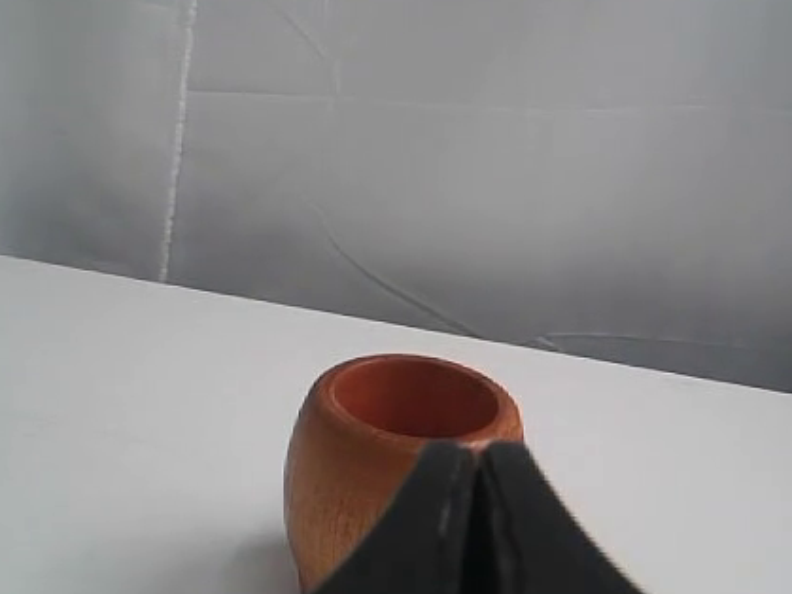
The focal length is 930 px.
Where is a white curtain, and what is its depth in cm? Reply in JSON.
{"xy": [617, 125], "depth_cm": 75.9}
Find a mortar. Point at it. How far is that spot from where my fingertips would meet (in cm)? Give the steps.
Where the fingertips would meet: at (473, 558), depth ≈ 12.0 cm
Mortar: at (369, 451), depth ≈ 36.4 cm
Forward = object depth - fingertip depth = 36.4 - 12.0 = 24.4 cm
Right of the fingertips ≈ -3.7 cm
Down from the fingertips ≈ 2.7 cm
Straight-line distance = sqrt(forward^2 + right^2 + down^2) = sqrt(24.4^2 + (-3.7)^2 + 2.7^2) = 24.8 cm
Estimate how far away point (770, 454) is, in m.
0.63
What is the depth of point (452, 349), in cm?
72.1
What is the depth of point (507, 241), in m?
0.80
